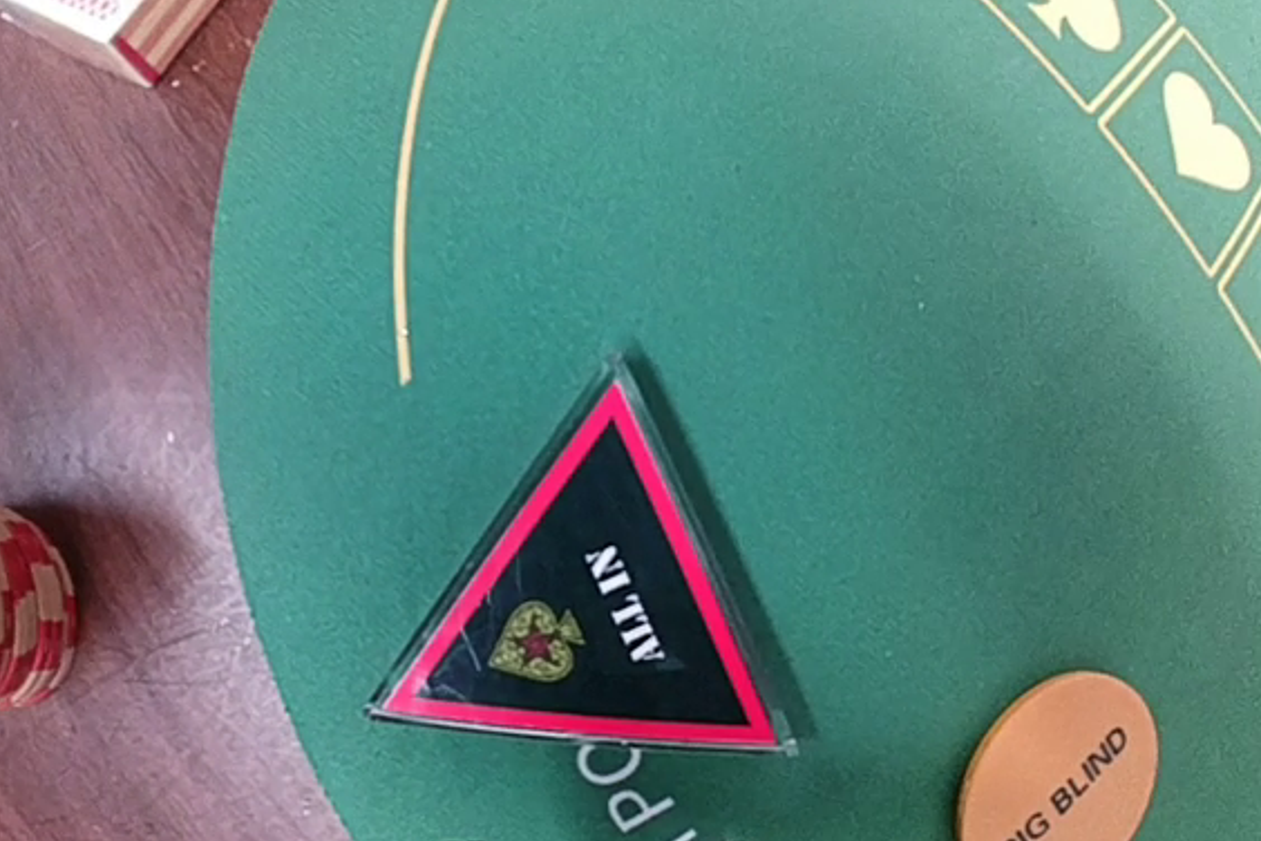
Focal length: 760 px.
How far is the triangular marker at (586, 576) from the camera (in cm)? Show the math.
Real size ≈ 5.3 cm
Endpoints: (574, 739), (601, 384)
Size in the image = √((601 − 574)² + (739 − 384)²) = 356 px
Depth = focal length × real size ÷ size in the image = 760 × 5.3 ÷ 356 = 11.3 cm
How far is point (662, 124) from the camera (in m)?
0.12
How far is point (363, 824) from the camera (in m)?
0.12
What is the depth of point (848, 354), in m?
0.12
